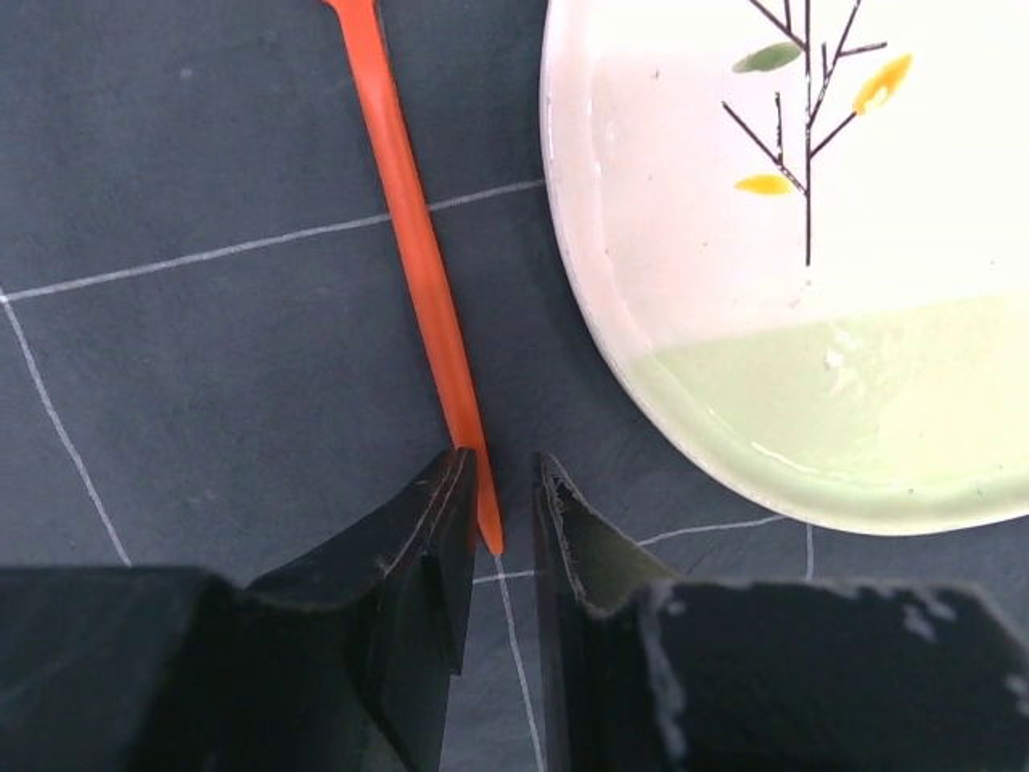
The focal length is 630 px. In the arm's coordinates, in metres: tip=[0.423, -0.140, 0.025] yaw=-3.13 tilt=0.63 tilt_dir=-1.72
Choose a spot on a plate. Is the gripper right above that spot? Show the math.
Plate: at (798, 261)
Going straight down, the gripper lands at: (499, 447)
Error right in the picture ≈ 0.071 m
Error up in the picture ≈ 0.046 m
Picture right, in the arm's axes = (cos(yaw), sin(yaw)) = (cos(-3.13), sin(-3.13)) = (-1.000, -0.012)
Picture up, in the arm's axes = (-sin(yaw), cos(yaw)) = (0.012, -1.000)
Move = error right × picture right + error up × picture up = 0.071 × (-1.000, -0.012) + 0.046 × (0.012, -1.000) = (-0.070, -0.047) m
New position = tip + move = (0.423, -0.140) + (-0.070, -0.047) = (0.353, -0.187) m
Length of the move = √((-0.070)² + (-0.047)²) = 0.084 m
Lined up (within 0.02 m)? 0.084 ≥ 0.02, so no
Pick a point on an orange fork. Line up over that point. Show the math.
Orange fork: at (430, 322)
Going straight down, the gripper lands at: (499, 447)
Error right in the picture ≈ -0.016 m
Error up in the picture ≈ 0.032 m
Picture right, in the arm's axes = (cos(yaw), sin(yaw)) = (cos(-3.13), sin(-3.13)) = (-1.000, -0.012)
Picture up, in the arm's axes = (-sin(yaw), cos(yaw)) = (0.012, -1.000)
Move = error right × picture right + error up × picture up = -0.016 × (-1.000, -0.012) + 0.032 × (0.012, -1.000) = (0.016, -0.032) m
New position = tip + move = (0.423, -0.140) + (0.016, -0.032) = (0.439, -0.172) m
Length of the move = √(0.016² + (-0.032)²) = 0.036 m
Already lined up (within 0.02 m)? 0.036 ≥ 0.02, so no
